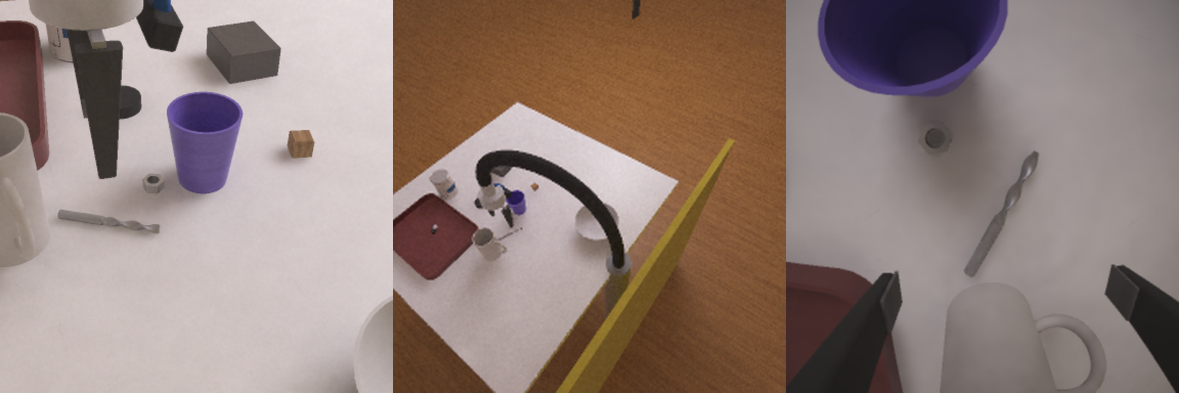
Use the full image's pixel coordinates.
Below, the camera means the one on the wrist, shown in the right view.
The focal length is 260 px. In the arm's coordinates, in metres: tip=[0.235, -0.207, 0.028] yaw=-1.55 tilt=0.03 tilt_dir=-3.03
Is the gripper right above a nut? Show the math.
Nut: pixel (923, 138)
Going straight down, the gripper lands at: (989, 214)
Offset right in the picture ≈ -0.043 m
Offset up in the picture ≈ 0.053 m
Picture right, in the arm's axes = (cos(yaw), sin(yaw)) = (cos(-1.55), sin(-1.55)) = (0.021, -1.000)
Picture up, in the arm's axes = (-sin(yaw), cos(yaw)) = (1.000, 0.021)
Move = offset right · picture right + offset up · picture up = -0.043 · (0.021, -1.000) + 0.053 · (1.000, 0.021) = (0.052, 0.044) m
Target = tip + move = (0.235, -0.207) + (0.052, 0.044) = (0.287, -0.163) m
Distance to move = √(0.052² + 0.044²) = 0.068 m
Lined up (within 0.02 m)? 0.068 ≥ 0.02, so no
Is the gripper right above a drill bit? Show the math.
Drill bit: pixel (1001, 216)
Going straight down, the gripper lands at: (989, 214)
Offset right in the picture ≈ 0.007 m
Offset up in the picture ≈ 0.001 m
Picture right, in the arm's axes = (cos(yaw), sin(yaw)) = (cos(-1.55), sin(-1.55)) = (0.021, -1.000)
Picture up, in the arm's axes = (-sin(yaw), cos(yaw)) = (1.000, 0.021)
Move = offset right · picture right + offset up · picture up = 0.007 · (0.021, -1.000) + 0.001 · (1.000, 0.021) = (0.001, -0.007) m
Target = tip + move = (0.235, -0.207) + (0.001, -0.007) = (0.236, -0.214) m
Distance to move = √(0.001² + (-0.007)²) = 0.007 m
Lined up (within 0.02 m)? 0.007 < 0.02, so yes
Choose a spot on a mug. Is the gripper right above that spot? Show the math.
Mug: pixel (1006, 366)
Going straight down, the gripper lands at: (989, 214)
Offset right in the picture ≈ 0.003 m
Offset up in the picture ≈ -0.054 m
Picture right, in the arm's axes = (cos(yaw), sin(yaw)) = (cos(-1.55), sin(-1.55)) = (0.021, -1.000)
Picture up, in the arm's axes = (-sin(yaw), cos(yaw)) = (1.000, 0.021)
Move = offset right · picture right + offset up · picture up = 0.003 · (0.021, -1.000) + (-0.054) · (1.000, 0.021) = (-0.054, -0.004) m
Target = tip + move = (0.235, -0.207) + (-0.054, -0.004) = (0.181, -0.211) m
Distance to move = √((-0.054)² + (-0.004)²) = 0.054 m
Lined up (within 0.02 m)? 0.054 ≥ 0.02, so no
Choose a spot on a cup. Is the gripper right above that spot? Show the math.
Cup: pixel (909, 42)
Going straight down, the gripper lands at: (989, 214)
Offset right in the picture ≈ -0.053 m
Offset up in the picture ≈ 0.119 m
Picture right, in the arm's axes = (cos(yaw), sin(yaw)) = (cos(-1.55), sin(-1.55)) = (0.021, -1.000)
Picture up, in the arm's axes = (-sin(yaw), cos(yaw)) = (1.000, 0.021)
Move = offset right · picture right + offset up · picture up = -0.053 · (0.021, -1.000) + 0.119 · (1.000, 0.021) = (0.118, 0.055) m
Target = tip + move = (0.235, -0.207) + (0.118, 0.055) = (0.353, -0.152) m
Distance to move = √(0.118² + 0.055²) = 0.130 m
Lined up (within 0.02 m)? 0.130 ≥ 0.02, so no
